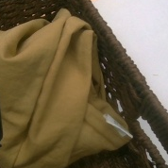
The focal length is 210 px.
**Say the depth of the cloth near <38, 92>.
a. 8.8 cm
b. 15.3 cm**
b. 15.3 cm

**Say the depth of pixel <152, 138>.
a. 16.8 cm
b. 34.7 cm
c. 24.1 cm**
c. 24.1 cm

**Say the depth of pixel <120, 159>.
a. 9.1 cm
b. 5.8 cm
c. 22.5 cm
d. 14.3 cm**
c. 22.5 cm

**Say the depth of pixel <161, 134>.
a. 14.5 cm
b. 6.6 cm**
a. 14.5 cm

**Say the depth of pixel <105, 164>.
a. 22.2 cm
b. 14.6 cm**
a. 22.2 cm

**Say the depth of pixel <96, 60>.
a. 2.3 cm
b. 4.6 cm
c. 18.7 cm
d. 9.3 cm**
c. 18.7 cm

